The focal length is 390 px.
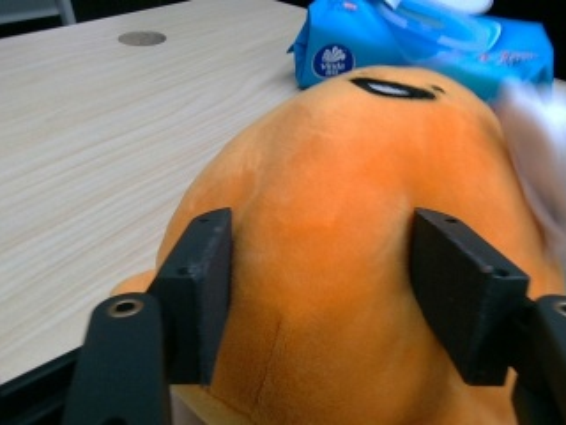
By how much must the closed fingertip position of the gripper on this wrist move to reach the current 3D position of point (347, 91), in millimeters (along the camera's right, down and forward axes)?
(8, -44, 3)

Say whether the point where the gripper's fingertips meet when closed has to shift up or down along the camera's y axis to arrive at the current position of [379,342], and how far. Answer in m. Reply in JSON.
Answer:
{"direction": "down", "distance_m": 0.022}

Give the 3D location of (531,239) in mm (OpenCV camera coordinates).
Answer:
(63, 7, 96)

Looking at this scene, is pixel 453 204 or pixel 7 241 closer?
pixel 453 204

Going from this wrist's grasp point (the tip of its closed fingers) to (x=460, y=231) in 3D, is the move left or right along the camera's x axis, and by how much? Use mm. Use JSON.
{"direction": "right", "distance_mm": 28}

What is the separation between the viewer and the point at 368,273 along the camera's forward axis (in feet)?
0.292

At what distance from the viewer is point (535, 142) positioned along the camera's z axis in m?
0.105

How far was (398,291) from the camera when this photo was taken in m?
0.091

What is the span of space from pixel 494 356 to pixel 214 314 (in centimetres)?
5.5

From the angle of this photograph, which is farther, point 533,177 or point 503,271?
point 533,177

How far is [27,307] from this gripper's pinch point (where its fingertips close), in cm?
13.5

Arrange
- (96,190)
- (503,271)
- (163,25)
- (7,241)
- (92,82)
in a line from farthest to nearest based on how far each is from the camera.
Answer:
(163,25) > (92,82) > (96,190) > (7,241) > (503,271)

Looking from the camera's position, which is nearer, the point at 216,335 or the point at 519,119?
the point at 216,335

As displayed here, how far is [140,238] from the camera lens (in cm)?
19.9

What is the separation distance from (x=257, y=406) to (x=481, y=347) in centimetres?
5.0

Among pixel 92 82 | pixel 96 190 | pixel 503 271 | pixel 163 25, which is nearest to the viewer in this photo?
pixel 503 271

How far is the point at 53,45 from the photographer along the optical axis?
1.252 ft

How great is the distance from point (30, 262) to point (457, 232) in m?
0.187

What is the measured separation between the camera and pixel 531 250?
0.095 meters

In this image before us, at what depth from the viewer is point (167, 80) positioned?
339 millimetres

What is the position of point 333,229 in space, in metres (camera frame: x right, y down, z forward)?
(0.012, 0.004, 0.090)

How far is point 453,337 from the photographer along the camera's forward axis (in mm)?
77

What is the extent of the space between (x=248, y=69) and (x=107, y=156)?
17.7 cm

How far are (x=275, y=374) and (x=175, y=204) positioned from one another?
0.152 m

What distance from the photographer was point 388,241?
0.092m

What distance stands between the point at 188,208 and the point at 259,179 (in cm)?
2.8

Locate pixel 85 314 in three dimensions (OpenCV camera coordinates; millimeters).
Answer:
(-84, 43, 164)
